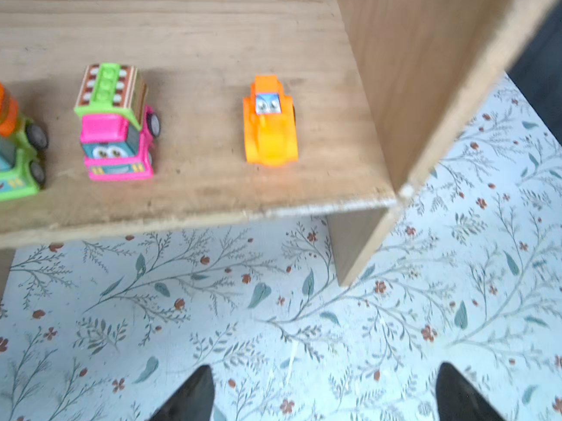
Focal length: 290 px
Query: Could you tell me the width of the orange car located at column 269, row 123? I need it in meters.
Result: 0.03 m
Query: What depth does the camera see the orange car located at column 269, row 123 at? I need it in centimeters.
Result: 16 cm
